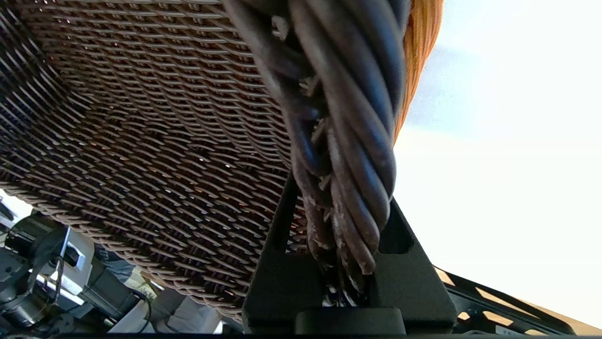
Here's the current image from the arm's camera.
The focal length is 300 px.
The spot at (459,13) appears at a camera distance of 20.0 centimetres.
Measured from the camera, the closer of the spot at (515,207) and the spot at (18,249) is the spot at (515,207).
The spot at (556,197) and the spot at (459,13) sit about 17.8 centimetres from each other.
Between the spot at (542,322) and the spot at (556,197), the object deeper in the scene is the spot at (542,322).
